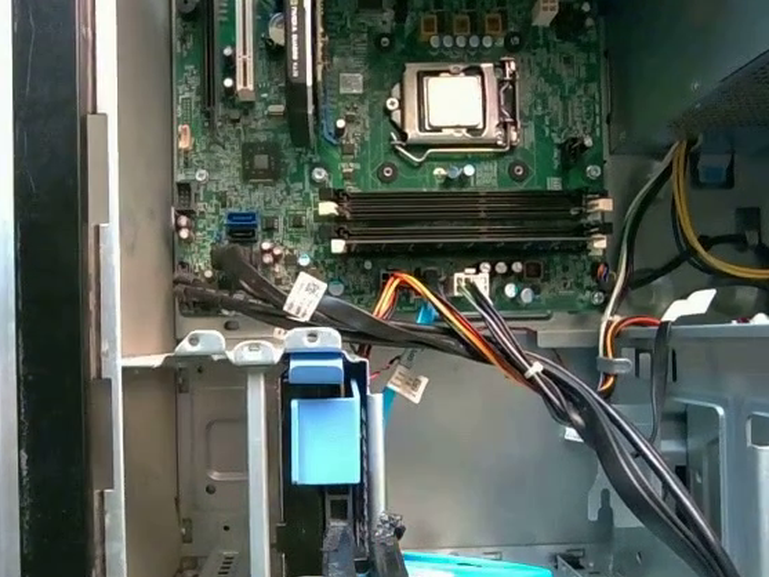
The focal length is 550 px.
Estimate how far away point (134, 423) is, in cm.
24.0
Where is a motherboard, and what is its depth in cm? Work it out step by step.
Pixel: (365, 138)
Endpoints: (176, 158), (602, 158)
Size in the image = 602 - 176 = 426 px
Physical size ≈ 24.4 cm
Depth = focal length * physical size / size in the image = 550 * 24.4 / 426 = 31.5 cm
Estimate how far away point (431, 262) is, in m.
0.306
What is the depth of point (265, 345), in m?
0.168
